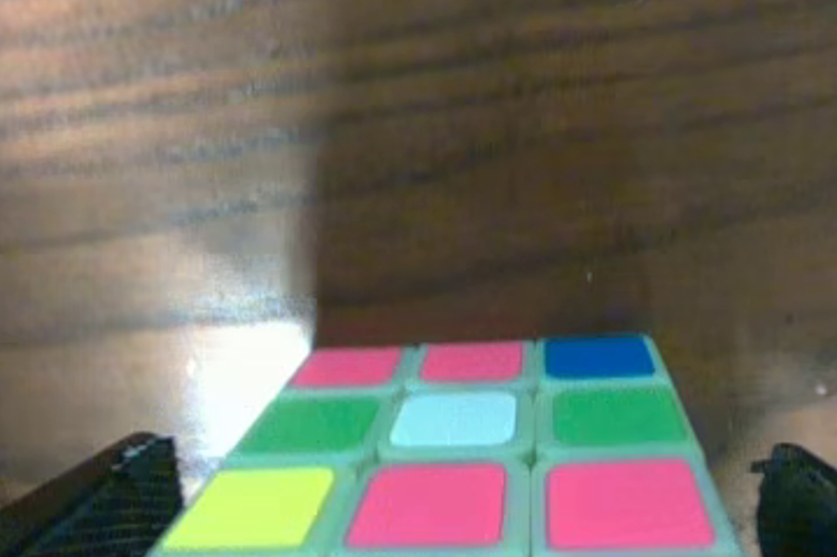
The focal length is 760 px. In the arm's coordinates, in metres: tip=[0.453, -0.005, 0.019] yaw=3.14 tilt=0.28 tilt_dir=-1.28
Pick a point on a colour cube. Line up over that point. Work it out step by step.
Colour cube: pixel (458, 497)
Spot straight below the gripper: (475, 403)
Error right in the picture ≈ 0.001 m
Error up in the picture ≈ 0.010 m (measured parallel to the ground, though from here the point appears below the landing spot)
Picture right, in the arm's axes = (cos(yaw), sin(yaw)) = (cos(3.14), sin(3.14)) = (-1.000, 0.002)
Picture up, in the arm's axes = (-sin(yaw), cos(yaw)) = (-0.002, -1.000)
Move = error right × picture right + error up × picture up = 0.001 × (-1.000, 0.002) + 0.010 × (-0.002, -1.000) = (-0.001, -0.010) m
Goal = tip + move = (0.453, -0.005) + (-0.001, -0.010) = (0.452, -0.015) m
Length of the move = √((-0.001)² + (-0.010)²) = 0.010 m
Lined up before moving (within 0.02 m)? 0.010 < 0.02, so yes
